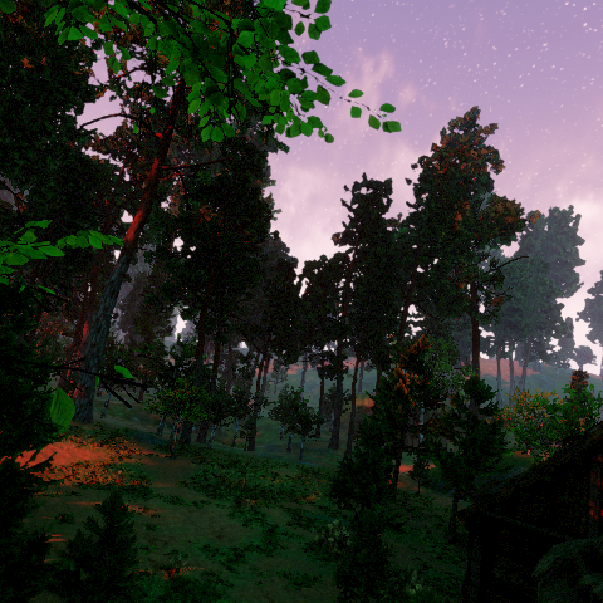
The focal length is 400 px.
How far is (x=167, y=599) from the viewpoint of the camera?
10951 millimetres

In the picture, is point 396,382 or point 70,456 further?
point 396,382

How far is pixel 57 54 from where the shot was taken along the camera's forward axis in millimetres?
34752

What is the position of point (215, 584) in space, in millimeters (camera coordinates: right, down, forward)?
(-2869, 9465, 12490)

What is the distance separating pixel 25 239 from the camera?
19.9 ft

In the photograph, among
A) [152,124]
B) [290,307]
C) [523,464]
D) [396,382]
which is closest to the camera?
[396,382]

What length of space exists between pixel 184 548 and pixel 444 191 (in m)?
51.5

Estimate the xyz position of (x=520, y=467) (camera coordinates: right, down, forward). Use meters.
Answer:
(19.43, 14.98, 35.65)

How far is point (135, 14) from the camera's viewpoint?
527cm

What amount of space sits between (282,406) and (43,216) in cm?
3221

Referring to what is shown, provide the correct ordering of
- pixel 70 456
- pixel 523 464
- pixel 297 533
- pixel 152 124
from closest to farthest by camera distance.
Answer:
1. pixel 297 533
2. pixel 70 456
3. pixel 523 464
4. pixel 152 124

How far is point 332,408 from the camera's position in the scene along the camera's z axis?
61839mm

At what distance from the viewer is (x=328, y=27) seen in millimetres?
4492

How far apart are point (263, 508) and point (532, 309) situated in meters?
76.5

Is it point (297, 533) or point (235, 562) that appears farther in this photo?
point (297, 533)

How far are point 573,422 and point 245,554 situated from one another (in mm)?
18038

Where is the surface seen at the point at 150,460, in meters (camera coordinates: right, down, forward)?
(-9.69, 10.23, 24.43)

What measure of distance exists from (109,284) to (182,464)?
16.2 metres

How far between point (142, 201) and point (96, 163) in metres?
14.2

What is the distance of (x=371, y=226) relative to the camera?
2203 inches

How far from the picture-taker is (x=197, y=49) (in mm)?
6446

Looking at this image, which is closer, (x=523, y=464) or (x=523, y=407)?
(x=523, y=464)

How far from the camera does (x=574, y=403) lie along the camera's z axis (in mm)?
23601
